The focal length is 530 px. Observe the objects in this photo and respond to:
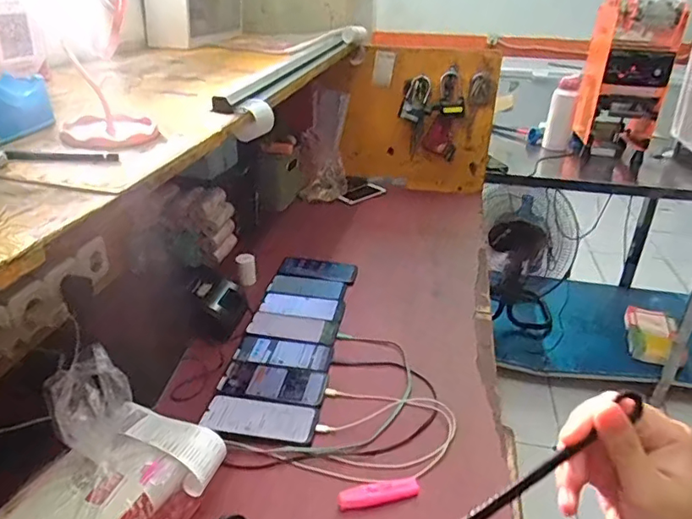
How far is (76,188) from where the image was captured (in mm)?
469

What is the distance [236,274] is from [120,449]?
23.34 inches

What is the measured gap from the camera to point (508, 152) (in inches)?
83.11

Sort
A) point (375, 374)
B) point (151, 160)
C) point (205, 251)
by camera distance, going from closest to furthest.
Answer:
1. point (151, 160)
2. point (375, 374)
3. point (205, 251)

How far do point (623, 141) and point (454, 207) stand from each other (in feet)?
3.316

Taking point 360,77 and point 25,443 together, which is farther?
point 360,77

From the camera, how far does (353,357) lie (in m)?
0.933

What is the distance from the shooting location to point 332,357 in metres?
0.929

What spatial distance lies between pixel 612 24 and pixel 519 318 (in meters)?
1.148

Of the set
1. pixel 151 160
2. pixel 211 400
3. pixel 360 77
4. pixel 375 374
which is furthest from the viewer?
pixel 360 77

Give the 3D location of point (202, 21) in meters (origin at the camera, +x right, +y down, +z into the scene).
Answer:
(-0.345, -0.572, 1.283)

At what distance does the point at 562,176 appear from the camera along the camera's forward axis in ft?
6.104

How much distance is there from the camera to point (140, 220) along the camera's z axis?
44.79 inches

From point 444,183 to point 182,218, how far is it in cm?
90.2

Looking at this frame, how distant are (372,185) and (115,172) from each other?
119.4 cm

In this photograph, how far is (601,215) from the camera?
7.537 feet

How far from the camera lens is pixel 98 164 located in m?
0.525

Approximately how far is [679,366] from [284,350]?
5.507 feet

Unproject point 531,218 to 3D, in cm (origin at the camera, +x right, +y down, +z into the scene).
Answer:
(80.6, -17.8, 231.9)

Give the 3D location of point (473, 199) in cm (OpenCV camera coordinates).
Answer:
(37.2, -17.7, 156.1)

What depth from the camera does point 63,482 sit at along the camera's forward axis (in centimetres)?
54.4

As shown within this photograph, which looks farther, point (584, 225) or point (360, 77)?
point (584, 225)

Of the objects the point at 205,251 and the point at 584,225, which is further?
the point at 584,225
